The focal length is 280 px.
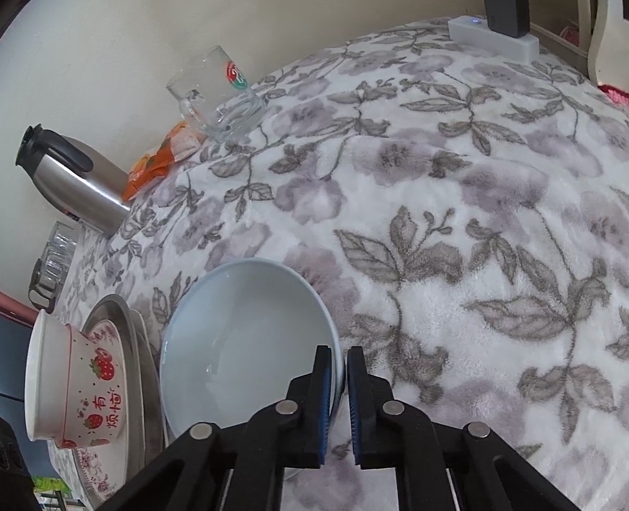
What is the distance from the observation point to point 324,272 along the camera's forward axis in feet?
0.589

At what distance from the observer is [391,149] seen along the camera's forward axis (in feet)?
0.635

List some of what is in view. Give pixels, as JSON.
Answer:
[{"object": "charger", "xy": [508, 11]}, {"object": "steel thermos", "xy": [74, 175]}]

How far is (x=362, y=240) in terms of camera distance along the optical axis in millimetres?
176

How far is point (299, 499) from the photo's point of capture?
12.0cm

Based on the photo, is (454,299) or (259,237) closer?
(454,299)

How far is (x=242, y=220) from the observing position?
241 millimetres

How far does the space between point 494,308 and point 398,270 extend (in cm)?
6.0

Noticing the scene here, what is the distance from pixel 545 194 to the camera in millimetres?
130

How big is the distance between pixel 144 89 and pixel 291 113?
356 millimetres

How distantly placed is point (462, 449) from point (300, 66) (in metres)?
0.463

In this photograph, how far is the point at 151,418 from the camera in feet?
0.449

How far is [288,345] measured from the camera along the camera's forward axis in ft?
0.472

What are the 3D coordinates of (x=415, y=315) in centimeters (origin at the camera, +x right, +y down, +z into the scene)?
(5.5, 3.2, 14.1)

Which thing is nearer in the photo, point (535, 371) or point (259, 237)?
point (535, 371)

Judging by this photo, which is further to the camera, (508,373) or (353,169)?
(353,169)

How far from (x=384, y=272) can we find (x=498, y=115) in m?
0.170

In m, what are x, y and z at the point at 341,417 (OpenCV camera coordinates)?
(0.014, 0.090, 0.135)
